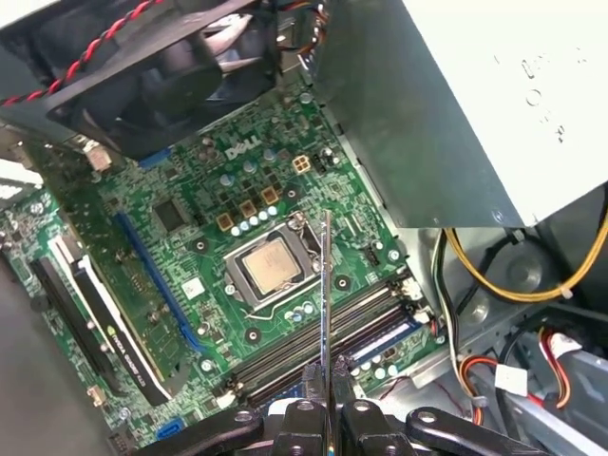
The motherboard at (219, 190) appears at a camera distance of 27.0 centimetres.
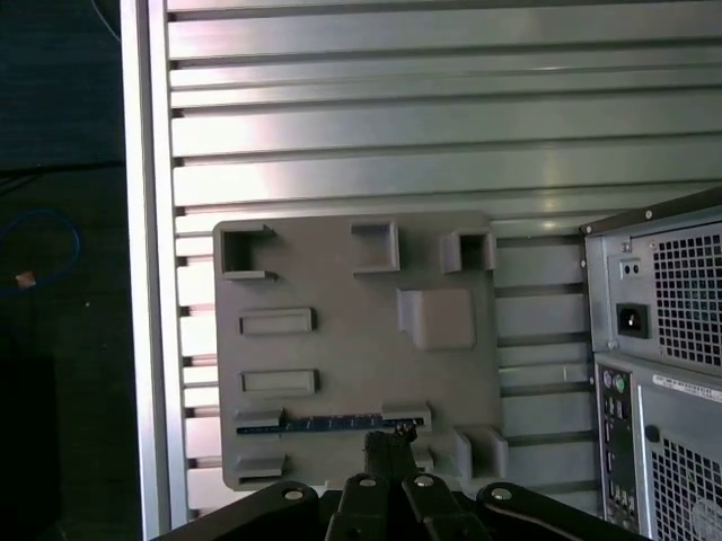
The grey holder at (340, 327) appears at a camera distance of 34.6 centimetres.
